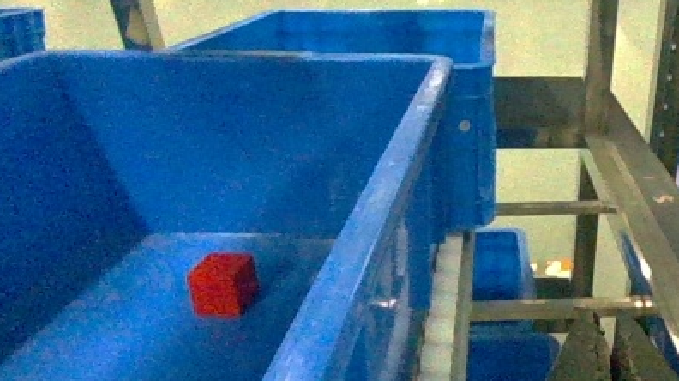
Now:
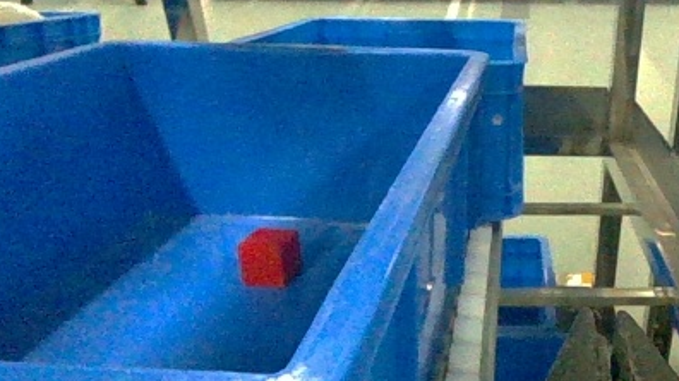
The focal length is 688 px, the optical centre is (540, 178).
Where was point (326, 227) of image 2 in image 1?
[286, 243]
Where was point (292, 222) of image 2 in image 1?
[249, 240]
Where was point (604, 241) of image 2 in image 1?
[582, 229]
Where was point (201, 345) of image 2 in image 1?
out of view
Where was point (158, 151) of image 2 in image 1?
[102, 168]
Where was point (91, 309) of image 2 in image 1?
[29, 349]
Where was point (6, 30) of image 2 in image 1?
out of view
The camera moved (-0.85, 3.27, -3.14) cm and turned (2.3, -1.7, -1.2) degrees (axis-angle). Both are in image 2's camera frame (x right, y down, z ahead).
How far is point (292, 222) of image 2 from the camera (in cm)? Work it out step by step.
In image 1: (249, 240)
Lens distortion: small
Without the rotation = (249, 240) rotated by (-2.3, 1.7, 1.2) degrees = (270, 261)
Shift in y = 261 - 222 = 39 px
Pixels from centre = 261 - 178 = 83 px
Depth = (focal length · move down - pixels from centre · move ahead) / shift = (688 · 3.27 - 83 · (-3.14)) / 39 = (2249.76 - (-260.62)) / 39 = 2510.38 / 39 = 64.4 cm
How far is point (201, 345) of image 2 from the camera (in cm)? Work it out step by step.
In image 1: out of view, so can't triangulate
Depth ≈ 47.8 cm
